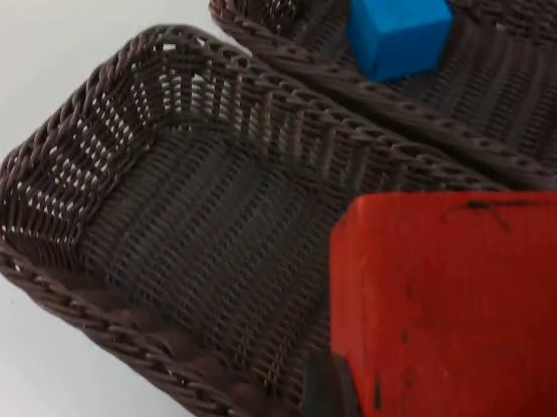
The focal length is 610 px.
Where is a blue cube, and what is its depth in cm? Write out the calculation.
Pixel: (400, 14)
Endpoints: (348, 27), (450, 27)
Size in the image = 450 - 348 = 102 px
Physical size ~ 7.0 cm
Distance = focal length * physical size / size in the image = 610 * 7.0 / 102 = 41.9 cm
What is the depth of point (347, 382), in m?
0.101
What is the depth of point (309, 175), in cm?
39.3
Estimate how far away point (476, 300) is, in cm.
9.0
